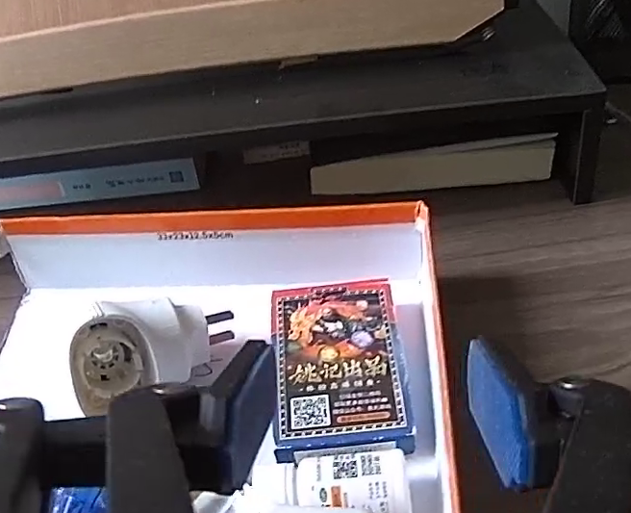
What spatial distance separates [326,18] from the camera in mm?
381

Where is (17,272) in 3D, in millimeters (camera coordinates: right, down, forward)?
(-180, 13, 409)

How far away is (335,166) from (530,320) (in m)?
0.140

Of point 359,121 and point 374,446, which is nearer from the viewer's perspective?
point 374,446

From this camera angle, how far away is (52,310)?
1.240 feet

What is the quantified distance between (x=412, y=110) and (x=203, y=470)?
0.285 m

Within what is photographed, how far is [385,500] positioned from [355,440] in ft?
0.124

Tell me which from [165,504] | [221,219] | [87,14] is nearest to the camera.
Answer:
[165,504]

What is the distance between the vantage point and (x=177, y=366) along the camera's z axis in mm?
304

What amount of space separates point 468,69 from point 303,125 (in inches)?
3.90

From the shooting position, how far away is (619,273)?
0.357m

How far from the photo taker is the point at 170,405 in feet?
0.336

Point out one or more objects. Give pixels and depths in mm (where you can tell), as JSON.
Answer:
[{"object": "mesh pen holder", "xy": [625, 9]}, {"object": "deck", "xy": [341, 365], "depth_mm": 307}, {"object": "black monitor riser", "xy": [212, 124], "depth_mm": 364}, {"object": "box", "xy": [421, 269]}, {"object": "adapter", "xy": [135, 350], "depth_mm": 293}]

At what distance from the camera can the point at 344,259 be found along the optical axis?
1.167ft

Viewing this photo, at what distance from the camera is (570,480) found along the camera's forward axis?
7.1cm

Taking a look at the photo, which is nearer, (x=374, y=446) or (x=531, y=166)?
(x=374, y=446)

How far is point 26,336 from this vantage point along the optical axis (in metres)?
0.364

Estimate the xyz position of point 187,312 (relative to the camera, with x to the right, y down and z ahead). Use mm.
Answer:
(-57, 25, 317)
